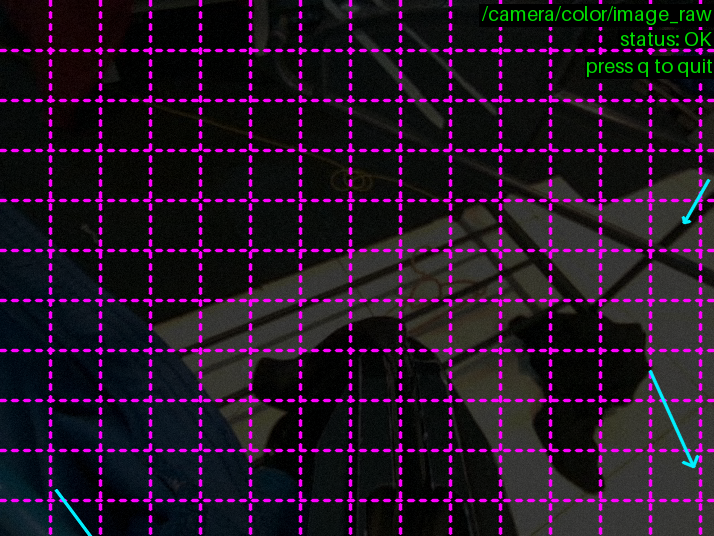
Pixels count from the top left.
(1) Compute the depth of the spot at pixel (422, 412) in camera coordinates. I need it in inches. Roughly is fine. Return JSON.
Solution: {"answer_in": 3}
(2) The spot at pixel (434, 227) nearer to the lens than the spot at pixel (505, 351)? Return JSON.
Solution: {"answer": false}
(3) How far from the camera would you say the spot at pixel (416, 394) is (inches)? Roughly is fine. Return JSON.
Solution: {"answer_in": 3}
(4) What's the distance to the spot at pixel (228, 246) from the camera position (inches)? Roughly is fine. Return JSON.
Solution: {"answer_in": 38}
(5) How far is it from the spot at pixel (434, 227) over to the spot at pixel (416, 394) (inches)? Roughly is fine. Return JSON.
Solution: {"answer_in": 40}
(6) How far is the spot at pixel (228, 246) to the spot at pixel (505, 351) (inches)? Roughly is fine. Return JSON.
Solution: {"answer_in": 24}
